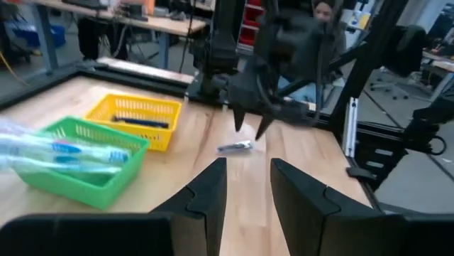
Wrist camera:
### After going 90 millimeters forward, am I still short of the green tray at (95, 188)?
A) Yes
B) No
A)

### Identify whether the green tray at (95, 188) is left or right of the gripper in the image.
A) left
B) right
A)

